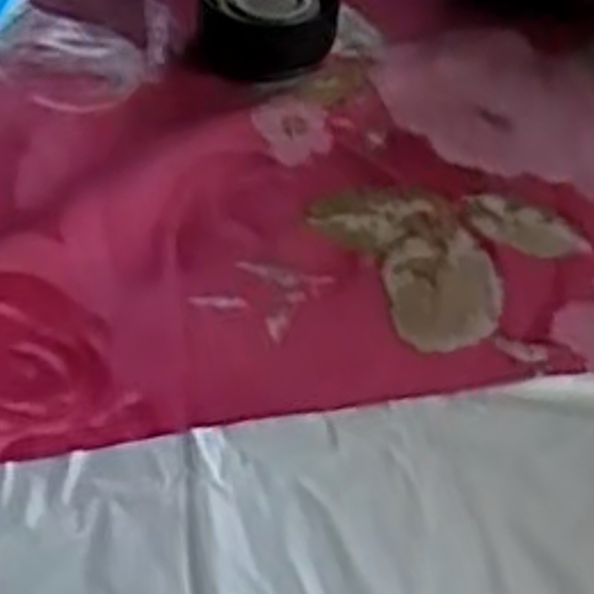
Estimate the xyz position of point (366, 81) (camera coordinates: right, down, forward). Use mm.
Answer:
(32, -99, 604)

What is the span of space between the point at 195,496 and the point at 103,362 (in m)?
0.070

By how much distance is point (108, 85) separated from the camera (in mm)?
597

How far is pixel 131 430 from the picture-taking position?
452 mm

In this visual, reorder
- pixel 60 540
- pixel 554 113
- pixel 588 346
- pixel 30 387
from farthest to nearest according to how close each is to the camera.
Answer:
pixel 554 113
pixel 588 346
pixel 30 387
pixel 60 540

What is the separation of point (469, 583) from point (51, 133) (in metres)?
0.263

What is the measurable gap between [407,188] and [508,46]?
4.49 inches

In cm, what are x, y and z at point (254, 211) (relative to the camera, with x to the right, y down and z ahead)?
(-1.7, -3.5, 54.3)

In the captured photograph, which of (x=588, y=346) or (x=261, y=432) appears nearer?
(x=261, y=432)

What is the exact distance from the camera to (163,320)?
49.5cm

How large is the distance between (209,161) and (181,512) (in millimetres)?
180

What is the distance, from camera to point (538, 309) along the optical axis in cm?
52.2

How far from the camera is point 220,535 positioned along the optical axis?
0.426m

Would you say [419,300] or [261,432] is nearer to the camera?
[261,432]

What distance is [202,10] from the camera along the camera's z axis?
0.614 meters

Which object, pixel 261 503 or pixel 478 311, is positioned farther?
pixel 478 311

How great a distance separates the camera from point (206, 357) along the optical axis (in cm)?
48.4

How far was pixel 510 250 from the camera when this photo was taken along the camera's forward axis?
54.7cm

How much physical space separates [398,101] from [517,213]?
0.252 feet

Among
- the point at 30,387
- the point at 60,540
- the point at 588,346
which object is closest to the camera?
the point at 60,540

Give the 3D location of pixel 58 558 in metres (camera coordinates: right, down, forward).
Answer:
(-0.074, 0.080, 0.412)

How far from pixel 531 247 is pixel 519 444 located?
4.30 inches

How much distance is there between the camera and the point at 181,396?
0.467m
